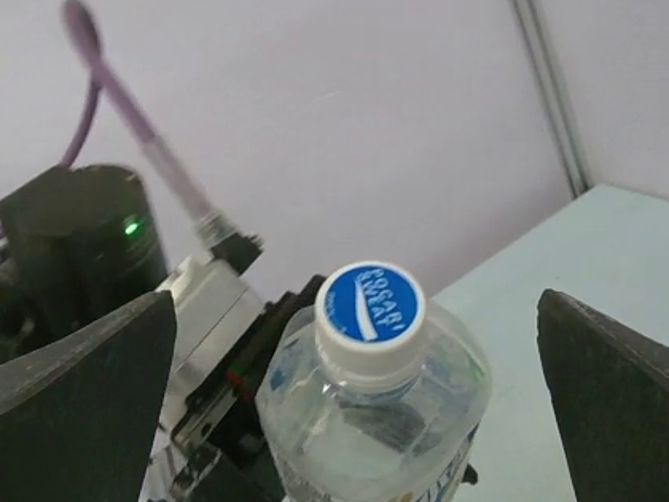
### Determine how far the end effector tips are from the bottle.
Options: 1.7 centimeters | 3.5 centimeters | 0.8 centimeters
3.5 centimeters

